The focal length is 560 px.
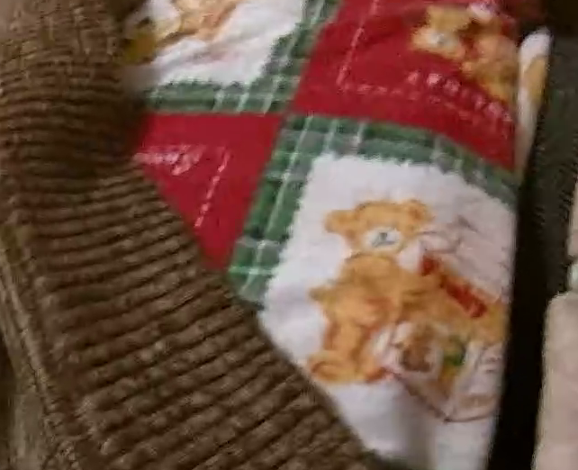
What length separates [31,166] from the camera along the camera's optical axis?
12.2 centimetres

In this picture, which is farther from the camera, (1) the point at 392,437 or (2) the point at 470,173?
(2) the point at 470,173

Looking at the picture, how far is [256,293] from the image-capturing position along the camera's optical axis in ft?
0.367

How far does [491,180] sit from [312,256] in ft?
0.153

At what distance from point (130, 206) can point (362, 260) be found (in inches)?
2.21

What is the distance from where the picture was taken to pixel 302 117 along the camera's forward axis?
138 millimetres

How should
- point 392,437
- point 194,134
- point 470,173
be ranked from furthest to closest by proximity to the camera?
point 194,134 > point 470,173 > point 392,437

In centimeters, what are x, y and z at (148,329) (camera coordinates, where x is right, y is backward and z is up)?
(-2.7, -10.4, -1.8)

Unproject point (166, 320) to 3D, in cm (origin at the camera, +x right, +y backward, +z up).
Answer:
(-2.4, -10.6, -1.7)

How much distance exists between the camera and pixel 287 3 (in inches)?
6.78

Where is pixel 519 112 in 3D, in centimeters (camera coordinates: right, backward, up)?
(6.4, -14.3, 3.7)

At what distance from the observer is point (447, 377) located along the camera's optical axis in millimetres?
97

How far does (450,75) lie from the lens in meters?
0.140

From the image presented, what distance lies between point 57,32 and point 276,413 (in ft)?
0.458

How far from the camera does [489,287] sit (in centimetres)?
10.7

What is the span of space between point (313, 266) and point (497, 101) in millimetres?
73

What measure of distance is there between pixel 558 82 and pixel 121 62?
0.136 metres

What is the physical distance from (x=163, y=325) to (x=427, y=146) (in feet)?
0.232

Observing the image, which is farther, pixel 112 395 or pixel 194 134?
pixel 194 134

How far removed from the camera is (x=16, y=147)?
122mm

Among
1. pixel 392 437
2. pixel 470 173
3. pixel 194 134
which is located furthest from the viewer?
pixel 194 134

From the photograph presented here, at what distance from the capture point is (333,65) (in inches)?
5.82

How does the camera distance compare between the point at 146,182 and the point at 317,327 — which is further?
the point at 146,182
